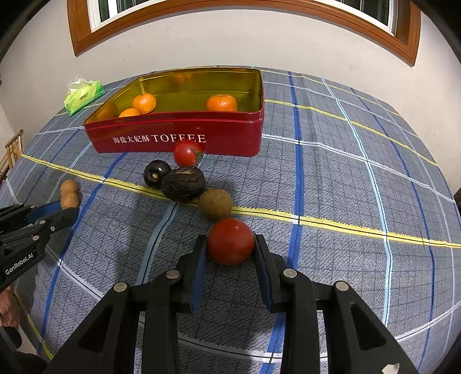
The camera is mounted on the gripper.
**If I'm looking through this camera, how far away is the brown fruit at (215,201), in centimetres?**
12.9 cm

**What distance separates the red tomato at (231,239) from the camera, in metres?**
0.106 m

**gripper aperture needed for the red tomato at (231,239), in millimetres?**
30 mm

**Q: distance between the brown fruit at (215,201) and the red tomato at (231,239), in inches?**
1.3 in

